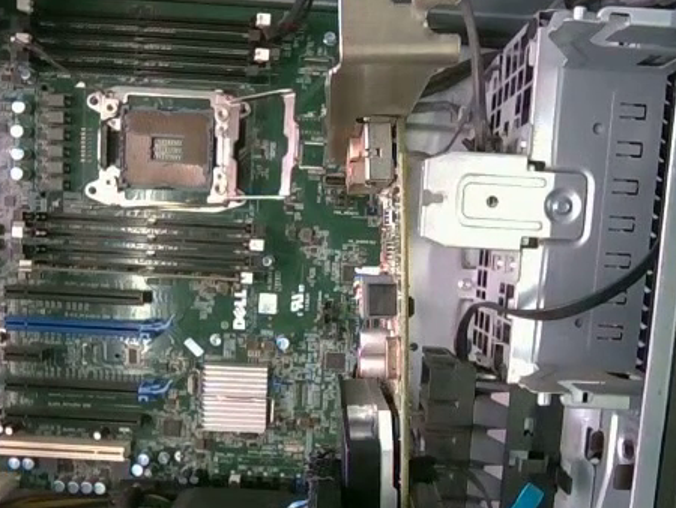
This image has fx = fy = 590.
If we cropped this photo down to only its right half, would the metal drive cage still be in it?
yes
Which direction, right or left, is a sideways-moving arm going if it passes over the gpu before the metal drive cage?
right
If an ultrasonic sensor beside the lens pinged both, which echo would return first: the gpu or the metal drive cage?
the gpu
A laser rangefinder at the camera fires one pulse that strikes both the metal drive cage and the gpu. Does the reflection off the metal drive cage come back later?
yes
